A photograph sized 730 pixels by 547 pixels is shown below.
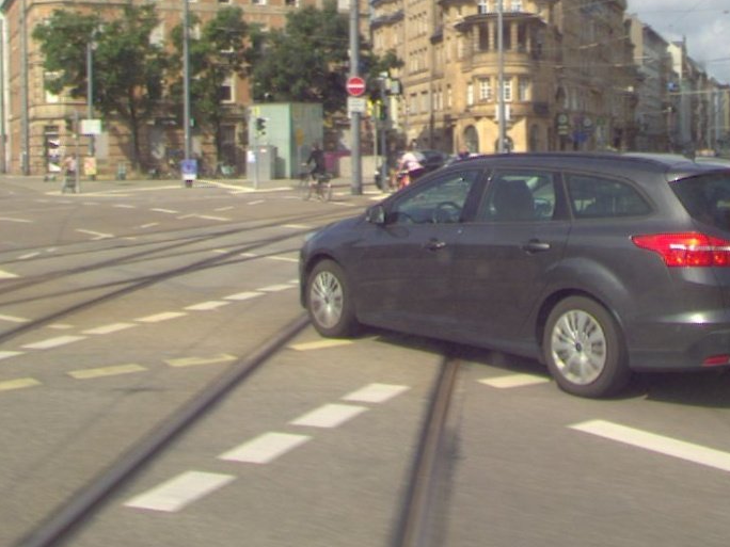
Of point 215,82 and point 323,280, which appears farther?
point 215,82

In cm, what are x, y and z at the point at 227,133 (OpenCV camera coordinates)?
(-1016, -1003, 7770)

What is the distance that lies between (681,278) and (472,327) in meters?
1.62

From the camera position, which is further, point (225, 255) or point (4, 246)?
point (4, 246)

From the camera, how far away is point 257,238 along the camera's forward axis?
1845cm

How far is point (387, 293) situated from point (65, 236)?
13.3 meters

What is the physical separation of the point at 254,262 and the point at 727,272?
8.72 m

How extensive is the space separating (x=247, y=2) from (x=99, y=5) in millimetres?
10765

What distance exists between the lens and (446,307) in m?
7.14

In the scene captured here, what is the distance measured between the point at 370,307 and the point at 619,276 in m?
2.37

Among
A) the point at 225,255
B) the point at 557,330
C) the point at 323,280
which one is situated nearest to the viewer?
the point at 557,330

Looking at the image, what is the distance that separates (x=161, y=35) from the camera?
246 ft

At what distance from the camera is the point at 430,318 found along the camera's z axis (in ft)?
24.1

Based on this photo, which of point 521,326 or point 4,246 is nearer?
point 521,326

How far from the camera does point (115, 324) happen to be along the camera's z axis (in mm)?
9290

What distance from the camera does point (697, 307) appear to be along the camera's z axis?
19.5ft

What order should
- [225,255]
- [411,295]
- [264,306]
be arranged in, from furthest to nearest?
[225,255]
[264,306]
[411,295]

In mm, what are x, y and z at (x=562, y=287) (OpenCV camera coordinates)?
(1199, 75, 6345)

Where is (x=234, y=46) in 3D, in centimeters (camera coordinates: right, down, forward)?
(-905, -1513, 7169)

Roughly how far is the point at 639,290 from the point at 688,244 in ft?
1.25

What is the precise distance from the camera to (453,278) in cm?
710

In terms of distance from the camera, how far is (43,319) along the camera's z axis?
32.0 ft

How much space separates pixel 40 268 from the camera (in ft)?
46.4
